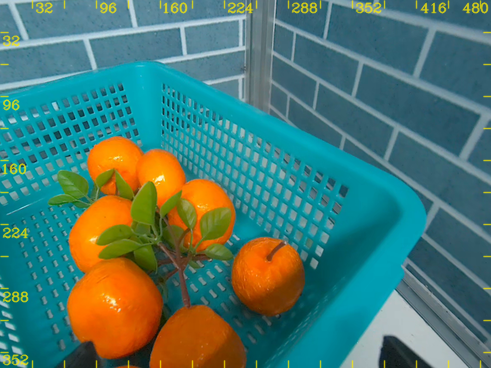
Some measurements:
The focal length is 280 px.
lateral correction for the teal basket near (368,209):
right
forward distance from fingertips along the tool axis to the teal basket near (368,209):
105 millimeters
